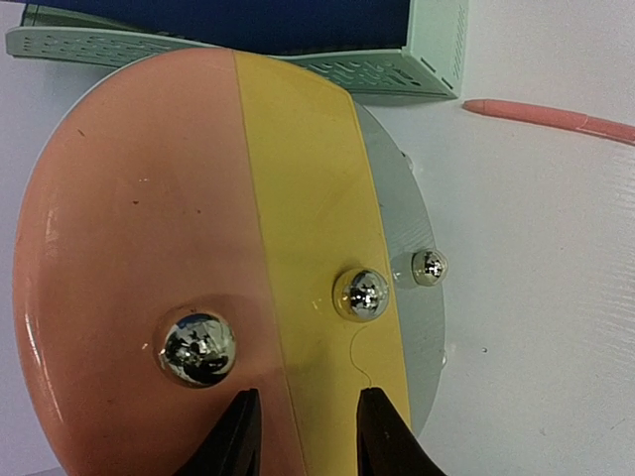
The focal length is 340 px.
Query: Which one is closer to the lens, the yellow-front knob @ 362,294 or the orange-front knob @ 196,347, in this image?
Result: The orange-front knob.
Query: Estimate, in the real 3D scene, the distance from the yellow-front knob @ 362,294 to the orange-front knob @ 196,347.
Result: 2.8 in.
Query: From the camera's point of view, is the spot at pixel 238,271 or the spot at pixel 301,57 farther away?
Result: The spot at pixel 301,57.
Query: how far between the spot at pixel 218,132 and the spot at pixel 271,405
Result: 3.5 in.
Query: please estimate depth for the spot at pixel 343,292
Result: 5.1 in.
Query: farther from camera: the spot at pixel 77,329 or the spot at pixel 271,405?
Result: The spot at pixel 271,405.
